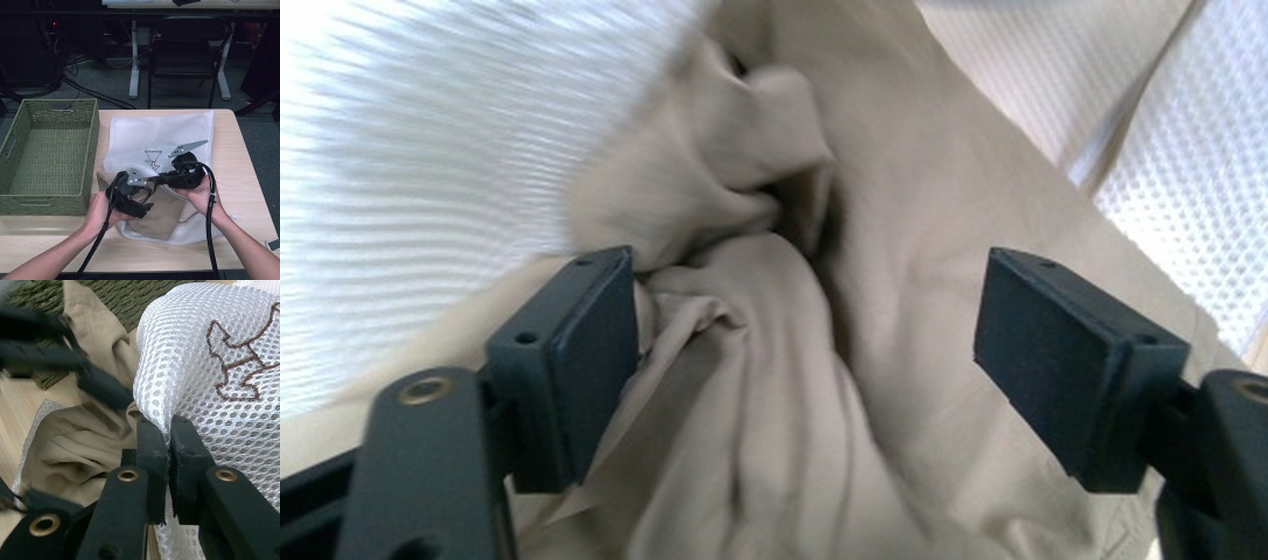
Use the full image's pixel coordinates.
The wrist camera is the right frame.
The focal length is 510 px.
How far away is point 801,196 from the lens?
17.6 centimetres

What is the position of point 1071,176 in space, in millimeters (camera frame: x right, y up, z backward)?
(109, 37, -182)

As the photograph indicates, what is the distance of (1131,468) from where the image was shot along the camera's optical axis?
74 millimetres

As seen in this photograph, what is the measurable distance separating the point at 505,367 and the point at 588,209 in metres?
0.08

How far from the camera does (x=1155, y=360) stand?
6.9cm

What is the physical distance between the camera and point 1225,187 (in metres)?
0.17

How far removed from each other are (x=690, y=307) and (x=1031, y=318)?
0.09 m

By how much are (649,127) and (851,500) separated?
0.382 feet

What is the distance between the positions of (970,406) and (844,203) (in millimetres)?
80

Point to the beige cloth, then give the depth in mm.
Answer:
(840,386), 159 mm

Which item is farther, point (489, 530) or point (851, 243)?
point (851, 243)

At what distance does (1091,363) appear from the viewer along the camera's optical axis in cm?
7.3

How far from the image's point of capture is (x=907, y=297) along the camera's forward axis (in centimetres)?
17.4

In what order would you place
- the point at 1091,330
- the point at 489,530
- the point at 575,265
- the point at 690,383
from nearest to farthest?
the point at 489,530, the point at 1091,330, the point at 575,265, the point at 690,383

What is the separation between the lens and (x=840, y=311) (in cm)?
17.8

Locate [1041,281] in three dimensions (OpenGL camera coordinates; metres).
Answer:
(0.047, 0.000, -0.088)

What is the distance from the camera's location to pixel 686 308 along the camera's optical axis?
14.2 cm
